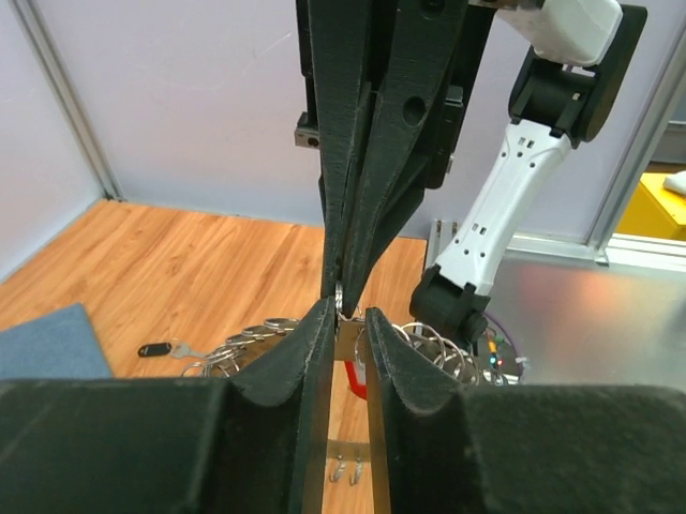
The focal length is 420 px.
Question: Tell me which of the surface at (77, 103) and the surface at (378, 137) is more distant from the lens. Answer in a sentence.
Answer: Looking at the surface at (77, 103) and the surface at (378, 137), the one further back is the surface at (77, 103).

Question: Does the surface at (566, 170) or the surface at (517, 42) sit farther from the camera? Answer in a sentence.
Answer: When the surface at (566, 170) and the surface at (517, 42) are compared by camera distance, the farther is the surface at (566, 170).

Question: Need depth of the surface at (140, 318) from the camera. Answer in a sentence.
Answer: The camera sees the surface at (140, 318) at a depth of 65.0 centimetres.

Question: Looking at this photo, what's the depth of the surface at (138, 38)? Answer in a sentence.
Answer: The distance from the camera to the surface at (138, 38) is 71.2 centimetres.

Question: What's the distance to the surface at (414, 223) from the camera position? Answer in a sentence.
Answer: Relative to the camera, the surface at (414, 223) sits at a depth of 84.1 centimetres.

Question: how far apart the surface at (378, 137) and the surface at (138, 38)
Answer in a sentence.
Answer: From the surface at (378, 137) to the surface at (138, 38) it is 75.7 centimetres.

